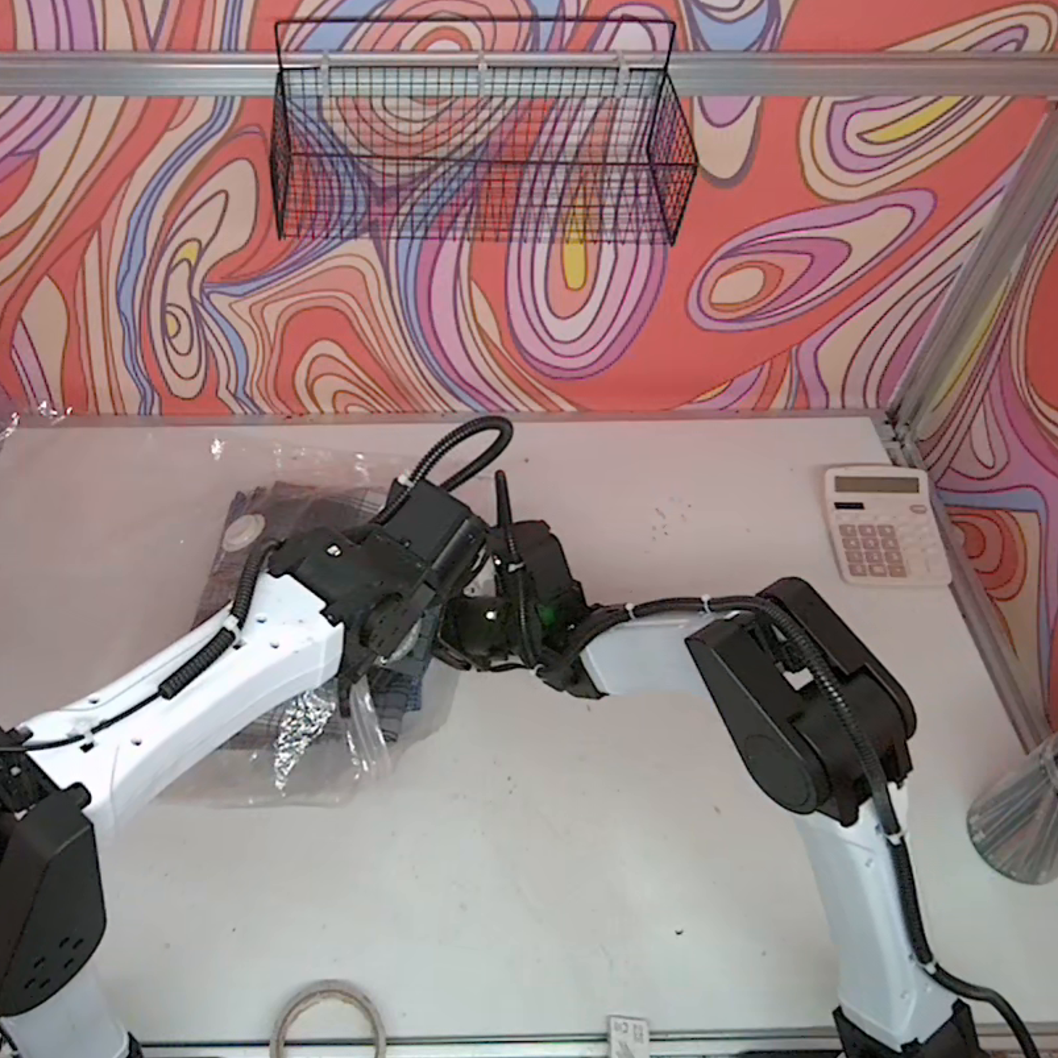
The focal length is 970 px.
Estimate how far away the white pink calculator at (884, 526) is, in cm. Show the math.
Physical size: about 12.5 cm
Endpoints: (831, 535), (938, 517)
Size in pixels = sqrt((938 - 831)^2 + (535 - 517)^2) = 109 px
Distance = focal length * physical size / size in pixels = 970 * 12.5 / 109 = 111.2 cm
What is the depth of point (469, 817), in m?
0.912
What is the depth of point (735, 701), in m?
0.595
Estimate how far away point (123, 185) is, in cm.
102.2
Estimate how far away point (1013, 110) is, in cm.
95.5
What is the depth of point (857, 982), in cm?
65.5
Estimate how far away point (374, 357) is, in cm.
119.2
